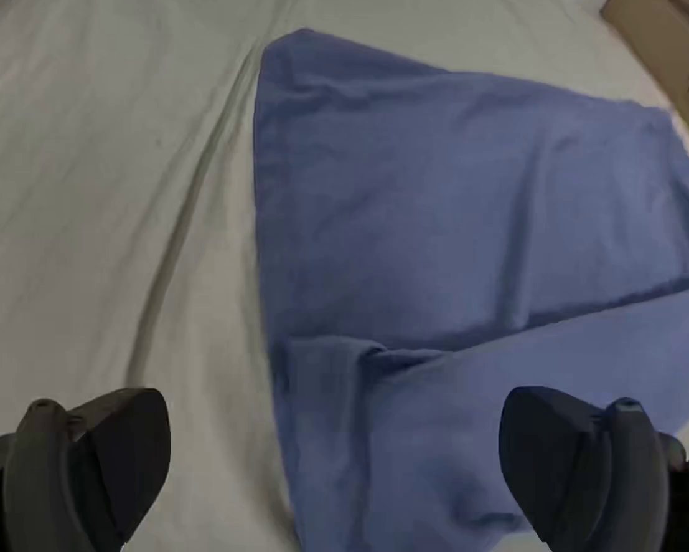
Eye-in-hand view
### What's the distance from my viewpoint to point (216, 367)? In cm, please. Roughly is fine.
15 cm.

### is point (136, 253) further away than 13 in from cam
Nope.

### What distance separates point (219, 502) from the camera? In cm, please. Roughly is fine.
13 cm.

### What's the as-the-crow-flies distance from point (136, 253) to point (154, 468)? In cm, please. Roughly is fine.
12 cm.

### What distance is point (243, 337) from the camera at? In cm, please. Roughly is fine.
16 cm.

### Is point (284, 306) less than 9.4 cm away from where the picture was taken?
Nope.

